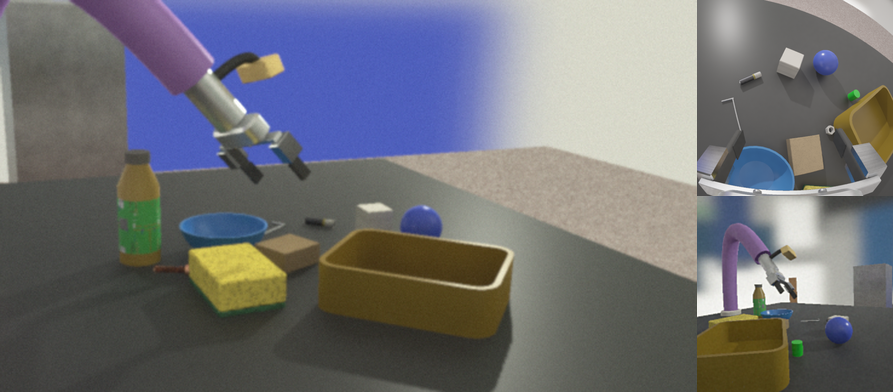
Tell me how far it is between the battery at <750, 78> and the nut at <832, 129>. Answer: Around 18.9 centimeters.
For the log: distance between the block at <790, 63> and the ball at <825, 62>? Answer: Around 7.3 centimeters.
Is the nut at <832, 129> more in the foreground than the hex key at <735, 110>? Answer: No.
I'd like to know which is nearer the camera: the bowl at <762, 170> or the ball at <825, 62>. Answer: The bowl.
